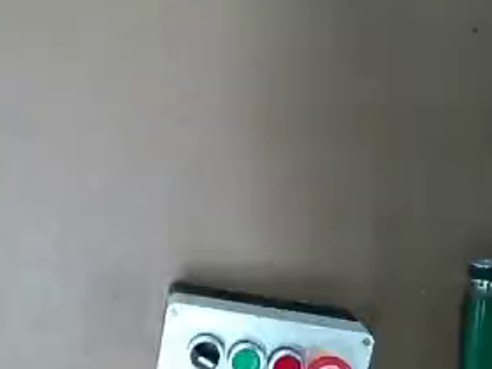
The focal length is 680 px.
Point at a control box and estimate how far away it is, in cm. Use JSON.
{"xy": [229, 343], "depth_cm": 55.4}
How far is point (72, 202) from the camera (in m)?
0.60
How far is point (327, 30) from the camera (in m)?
0.57
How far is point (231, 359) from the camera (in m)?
0.55
